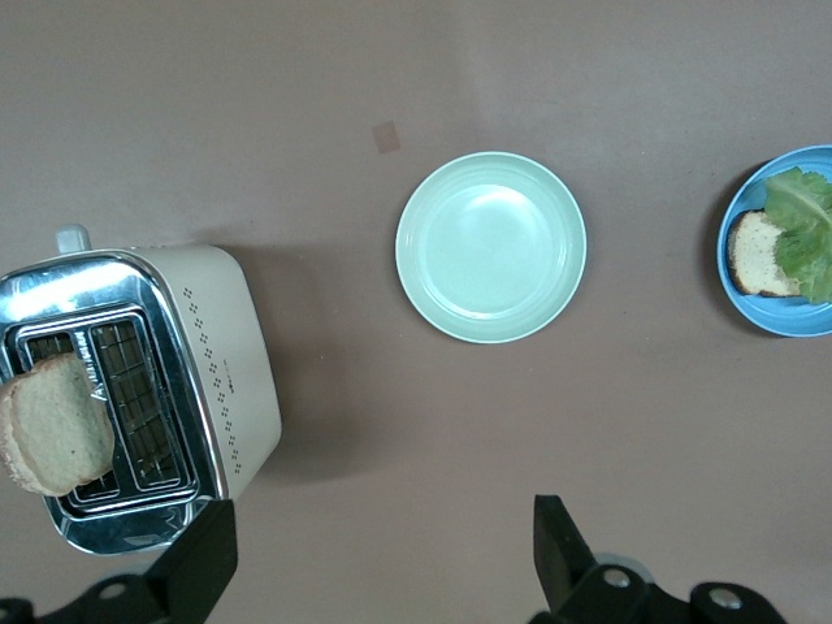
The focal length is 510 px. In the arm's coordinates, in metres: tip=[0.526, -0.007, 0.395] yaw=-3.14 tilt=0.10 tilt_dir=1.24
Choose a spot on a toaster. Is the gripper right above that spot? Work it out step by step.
Toaster: pixel (160, 324)
Where the gripper would land: (421, 312)
Gap right in the image ≈ -0.195 m
Gap up in the image ≈ 0.020 m, ignoring height (the point only appears below the landing spot because of the viewpoint)
Image right, in the arm's axes = (cos(yaw), sin(yaw)) = (cos(-3.14), sin(-3.14)) = (-1.000, -0.002)
Image up, in the arm's axes = (-sin(yaw), cos(yaw)) = (0.002, -1.000)
Move = gap right × image right + gap up × image up = -0.195 × (-1.000, -0.002) + 0.020 × (0.002, -1.000) = (0.195, -0.020) m
New position = tip + move = (0.526, -0.007) + (0.195, -0.020) = (0.721, -0.027) m
Length of the move = √(0.195² + (-0.020)²) = 0.196 m
Lined up (within 0.02 m)? 0.196 ≥ 0.02, so no
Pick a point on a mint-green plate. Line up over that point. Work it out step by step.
Mint-green plate: pixel (492, 233)
Where the gripper would land: (421, 312)
Gap right in the image ≈ 0.076 m
Gap up in the image ≈ 0.082 m
Image right, in the arm's axes = (cos(yaw), sin(yaw)) = (cos(-3.14), sin(-3.14)) = (-1.000, -0.002)
Image up, in the arm's axes = (-sin(yaw), cos(yaw)) = (0.002, -1.000)
Move = gap right × image right + gap up × image up = 0.076 × (-1.000, -0.002) + 0.082 × (0.002, -1.000) = (-0.076, -0.082) m
New position = tip + move = (0.526, -0.007) + (-0.076, -0.082) = (0.450, -0.089) m
Length of the move = √((-0.076)² + (-0.082)²) = 0.112 m
Lined up before the move (within 0.02 m)? 0.112 ≥ 0.02, so no
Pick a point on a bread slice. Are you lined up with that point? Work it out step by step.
Bread slice: pixel (56, 429)
Where the gripper would land: (421, 312)
Gap right in the image ≈ -0.274 m
Gap up in the image ≈ -0.058 m
Image right, in the arm's axes = (cos(yaw), sin(yaw)) = (cos(-3.14), sin(-3.14)) = (-1.000, -0.002)
Image up, in the arm's axes = (-sin(yaw), cos(yaw)) = (0.002, -1.000)
Move = gap right × image right + gap up × image up = -0.274 × (-1.000, -0.002) + (-0.058) × (0.002, -1.000) = (0.274, 0.059) m
New position = tip + move = (0.526, -0.007) + (0.274, 0.059) = (0.800, 0.052) m
Length of the move = √(0.274² + 0.059²) = 0.280 m
Lined up (within 0.02 m)? 0.280 ≥ 0.02, so no
